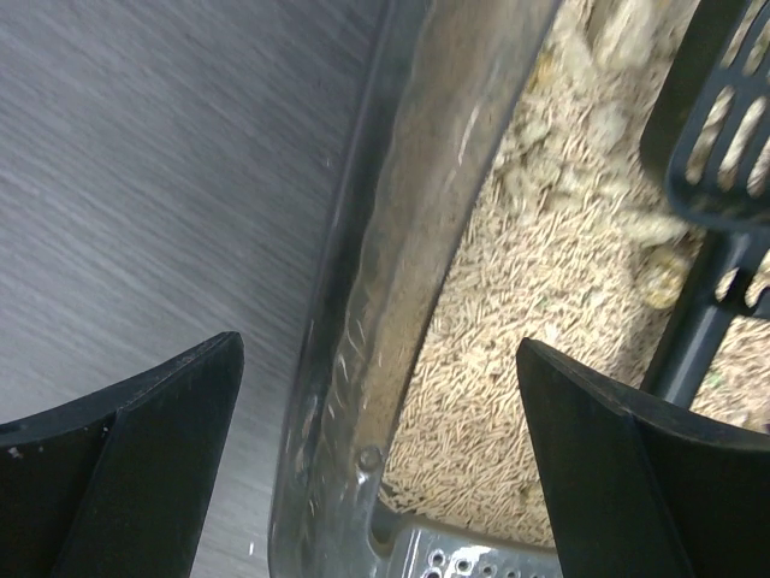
**Question:** You're trying to reach the black slotted scoop. Move left or right?
(A) left (B) right
**Answer:** (B)

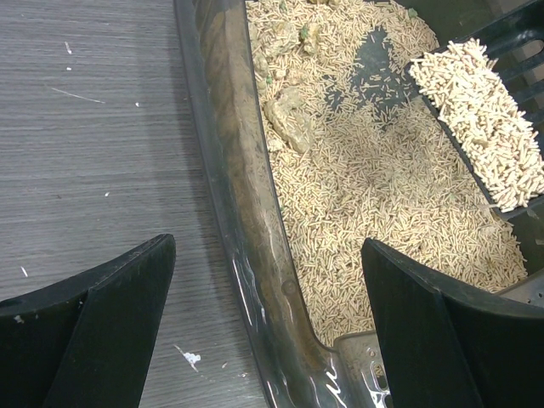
**Question:** You're trying to reach the black slotted scoop. Move left or right?
(A) left (B) right
**Answer:** (B)

